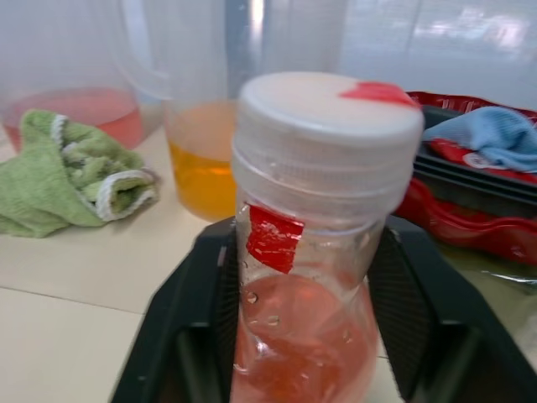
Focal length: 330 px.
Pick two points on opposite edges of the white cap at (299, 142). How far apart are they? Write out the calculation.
True size ≈ 3.4 cm
Endpoints: (236, 133), (413, 159)
Apparent size = sqrt((413 - 236)^2 + (159 - 133)^2) = 179 px
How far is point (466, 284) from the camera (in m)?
0.06
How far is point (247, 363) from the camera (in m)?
0.10
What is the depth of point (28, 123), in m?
0.33
